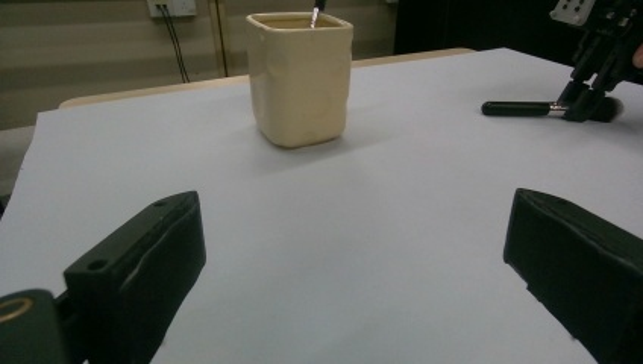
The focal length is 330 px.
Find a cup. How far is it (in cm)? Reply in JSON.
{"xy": [301, 56], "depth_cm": 26.9}
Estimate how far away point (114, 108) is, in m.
0.392
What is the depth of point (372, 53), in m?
1.861
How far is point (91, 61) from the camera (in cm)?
120.4
